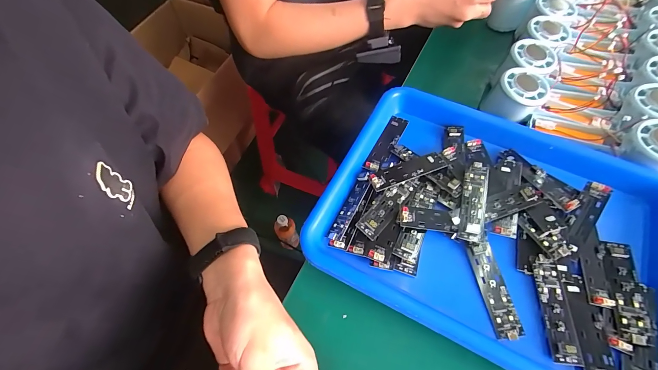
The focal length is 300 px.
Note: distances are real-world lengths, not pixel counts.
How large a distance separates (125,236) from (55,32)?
15.2 centimetres

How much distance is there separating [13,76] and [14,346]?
0.169m

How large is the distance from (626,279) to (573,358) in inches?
3.72

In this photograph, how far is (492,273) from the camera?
0.951 feet

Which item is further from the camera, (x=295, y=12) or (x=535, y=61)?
(x=295, y=12)

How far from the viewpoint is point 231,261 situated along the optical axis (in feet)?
0.857

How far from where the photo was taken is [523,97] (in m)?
0.350

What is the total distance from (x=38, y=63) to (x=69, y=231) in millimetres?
109

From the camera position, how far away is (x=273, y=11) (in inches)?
17.43

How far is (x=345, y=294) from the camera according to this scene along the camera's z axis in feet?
1.022

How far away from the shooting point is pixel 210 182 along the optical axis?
33.0 cm

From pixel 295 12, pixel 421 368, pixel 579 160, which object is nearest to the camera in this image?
pixel 421 368

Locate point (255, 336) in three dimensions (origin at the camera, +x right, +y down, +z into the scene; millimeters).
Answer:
(-53, 110, 218)

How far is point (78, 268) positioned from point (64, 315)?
3.8 centimetres

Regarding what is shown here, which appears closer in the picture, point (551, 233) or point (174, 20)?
point (551, 233)

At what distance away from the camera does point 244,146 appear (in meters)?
1.166

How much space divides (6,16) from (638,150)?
53.7cm

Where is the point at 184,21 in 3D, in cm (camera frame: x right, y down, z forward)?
(-54.6, -61.6, 113.4)

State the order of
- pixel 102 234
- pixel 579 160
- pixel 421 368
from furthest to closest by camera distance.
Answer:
pixel 579 160 → pixel 421 368 → pixel 102 234

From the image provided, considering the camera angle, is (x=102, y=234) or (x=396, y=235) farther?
(x=396, y=235)

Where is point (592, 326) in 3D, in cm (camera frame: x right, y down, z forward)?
(23.3, 12.5, 26.6)

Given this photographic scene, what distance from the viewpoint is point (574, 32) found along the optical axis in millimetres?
431

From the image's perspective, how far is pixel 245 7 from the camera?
1.406 ft
